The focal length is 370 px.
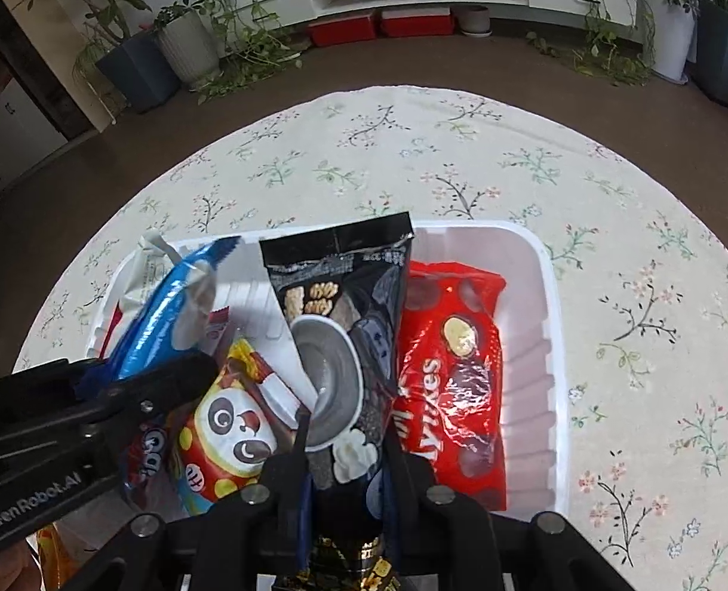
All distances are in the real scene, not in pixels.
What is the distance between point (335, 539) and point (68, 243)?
1934 millimetres

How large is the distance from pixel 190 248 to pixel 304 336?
0.146 metres

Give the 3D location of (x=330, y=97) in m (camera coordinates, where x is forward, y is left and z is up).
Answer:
(0.318, 0.030, 0.193)

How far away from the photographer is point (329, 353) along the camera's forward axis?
3.98 inches

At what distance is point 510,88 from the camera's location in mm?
1090

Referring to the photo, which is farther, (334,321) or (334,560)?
(334,321)

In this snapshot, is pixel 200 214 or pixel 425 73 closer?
pixel 200 214

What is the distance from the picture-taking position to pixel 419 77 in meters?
1.222

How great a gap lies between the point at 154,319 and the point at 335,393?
0.086m

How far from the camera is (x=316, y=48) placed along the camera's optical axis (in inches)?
64.09

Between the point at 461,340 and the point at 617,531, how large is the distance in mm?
120

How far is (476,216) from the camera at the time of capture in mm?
212

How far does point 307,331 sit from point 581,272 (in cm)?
15.9

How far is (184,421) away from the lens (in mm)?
132

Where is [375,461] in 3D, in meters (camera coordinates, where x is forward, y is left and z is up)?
(0.089, -0.003, -0.043)

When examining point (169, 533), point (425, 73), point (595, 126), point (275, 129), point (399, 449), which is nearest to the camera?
point (169, 533)

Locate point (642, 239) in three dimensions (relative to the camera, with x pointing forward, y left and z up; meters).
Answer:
(0.181, -0.176, 0.040)

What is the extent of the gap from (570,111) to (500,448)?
1.269 m

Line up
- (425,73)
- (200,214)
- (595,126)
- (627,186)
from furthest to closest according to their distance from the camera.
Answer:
(425,73) → (595,126) → (200,214) → (627,186)

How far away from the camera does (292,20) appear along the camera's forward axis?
1.397m

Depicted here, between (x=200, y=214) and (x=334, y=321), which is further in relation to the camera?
(x=200, y=214)

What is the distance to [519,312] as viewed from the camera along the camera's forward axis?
0.164 meters

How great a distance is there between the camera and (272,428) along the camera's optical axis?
0.130 m
